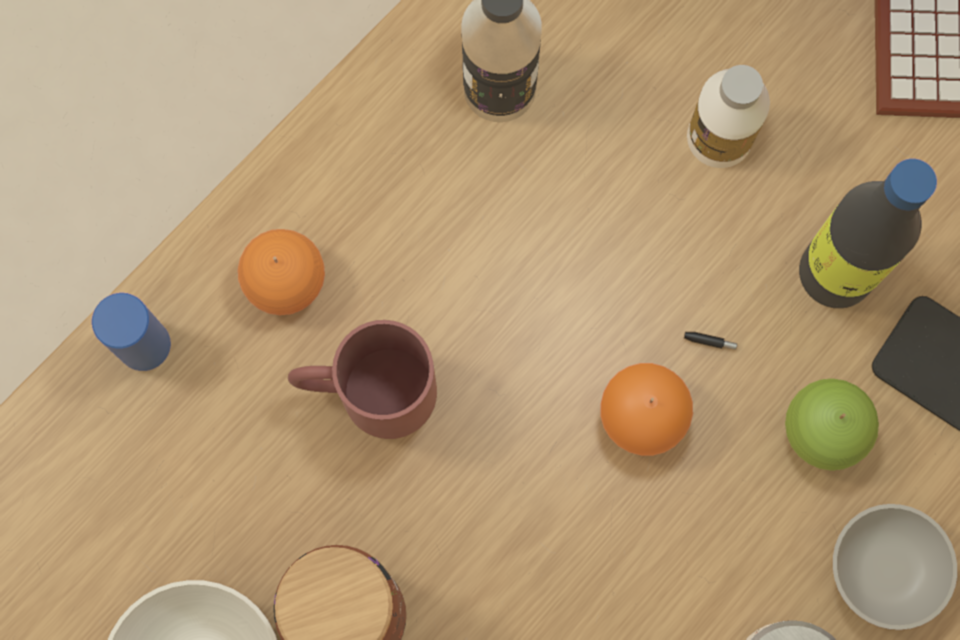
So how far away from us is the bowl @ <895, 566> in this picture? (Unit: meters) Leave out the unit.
1.21
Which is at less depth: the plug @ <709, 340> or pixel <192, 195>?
plug @ <709, 340>
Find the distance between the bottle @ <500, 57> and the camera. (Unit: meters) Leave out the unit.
1.17
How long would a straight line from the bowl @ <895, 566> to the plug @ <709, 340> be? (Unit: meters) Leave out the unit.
0.22
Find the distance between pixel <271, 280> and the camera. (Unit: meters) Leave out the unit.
1.20
